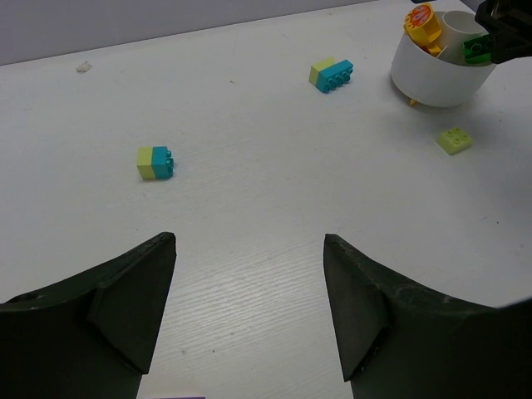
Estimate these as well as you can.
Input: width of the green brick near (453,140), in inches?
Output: 1.6
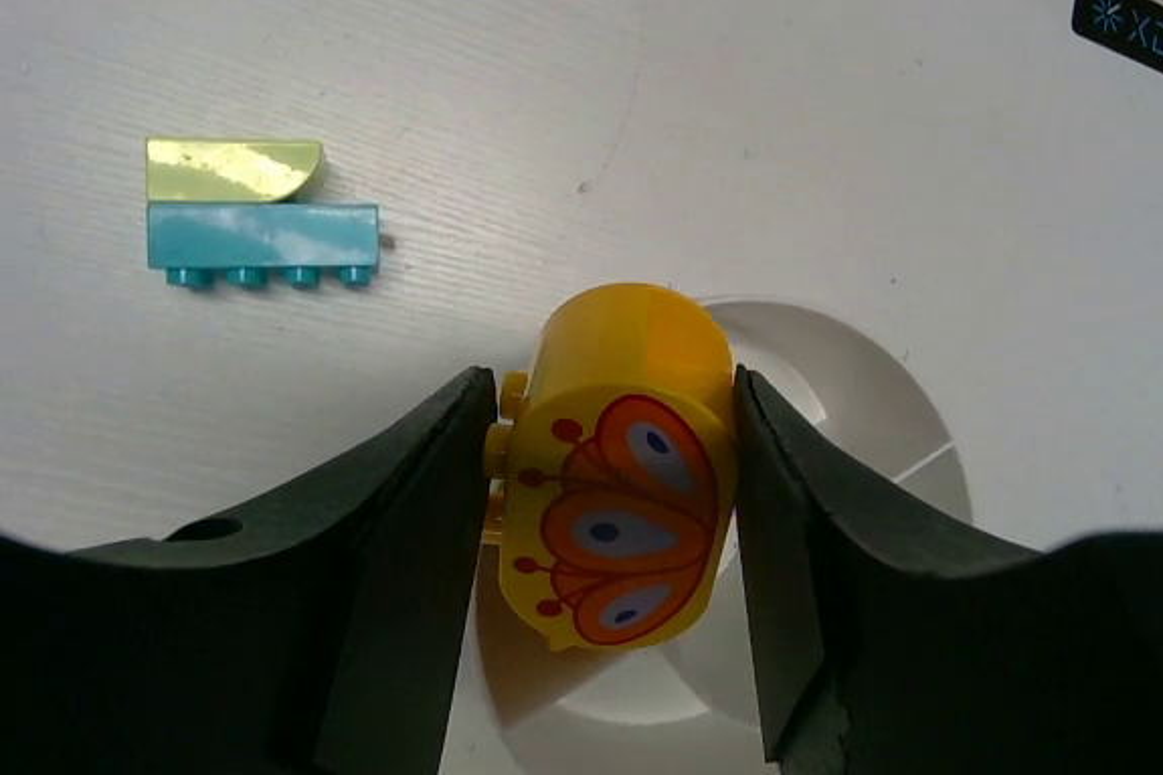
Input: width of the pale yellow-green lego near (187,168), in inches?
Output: 0.7
